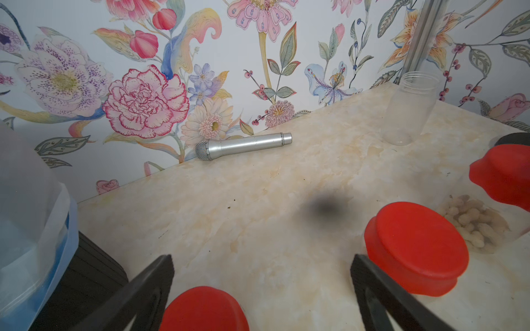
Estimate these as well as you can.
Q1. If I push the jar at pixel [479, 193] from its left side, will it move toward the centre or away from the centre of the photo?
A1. away from the centre

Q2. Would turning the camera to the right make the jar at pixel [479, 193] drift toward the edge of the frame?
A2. no

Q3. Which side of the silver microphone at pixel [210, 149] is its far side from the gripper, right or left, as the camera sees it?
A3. left

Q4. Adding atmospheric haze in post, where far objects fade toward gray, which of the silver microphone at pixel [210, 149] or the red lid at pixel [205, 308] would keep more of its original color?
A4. the red lid

